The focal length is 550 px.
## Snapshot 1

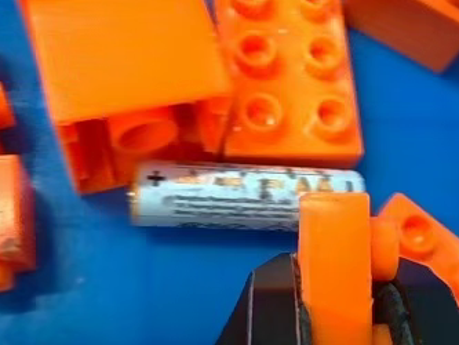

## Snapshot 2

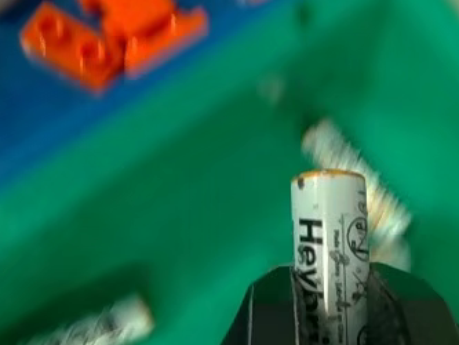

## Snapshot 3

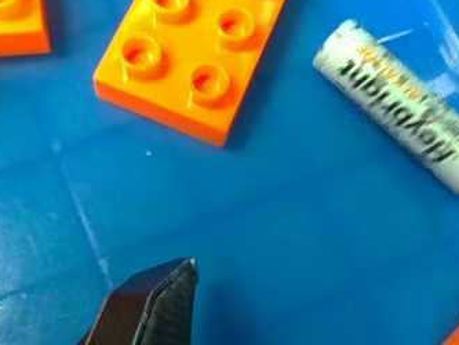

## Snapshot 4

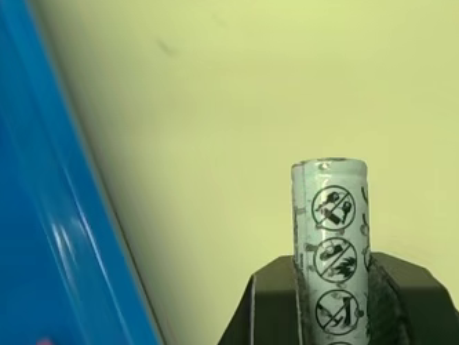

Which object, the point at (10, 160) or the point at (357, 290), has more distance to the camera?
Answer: the point at (10, 160)
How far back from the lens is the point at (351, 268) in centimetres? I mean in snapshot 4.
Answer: 8.7 centimetres
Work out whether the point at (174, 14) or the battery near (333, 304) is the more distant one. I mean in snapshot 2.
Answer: the point at (174, 14)
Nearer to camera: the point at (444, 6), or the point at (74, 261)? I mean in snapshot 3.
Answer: the point at (74, 261)
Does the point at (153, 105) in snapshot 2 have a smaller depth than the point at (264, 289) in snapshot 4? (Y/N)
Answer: N
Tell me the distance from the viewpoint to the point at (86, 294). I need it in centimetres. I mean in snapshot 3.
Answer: 10.9 centimetres
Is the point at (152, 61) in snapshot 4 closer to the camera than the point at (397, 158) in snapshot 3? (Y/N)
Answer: N
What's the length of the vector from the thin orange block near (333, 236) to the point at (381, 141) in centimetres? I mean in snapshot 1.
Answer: 6.3 centimetres
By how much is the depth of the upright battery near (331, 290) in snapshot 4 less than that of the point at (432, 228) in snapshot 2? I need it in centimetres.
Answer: 9.2 centimetres
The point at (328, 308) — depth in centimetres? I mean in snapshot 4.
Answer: 8.6 centimetres
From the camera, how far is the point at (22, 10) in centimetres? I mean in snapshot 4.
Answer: 26.0 centimetres
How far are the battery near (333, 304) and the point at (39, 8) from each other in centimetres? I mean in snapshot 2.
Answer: 15.8 centimetres
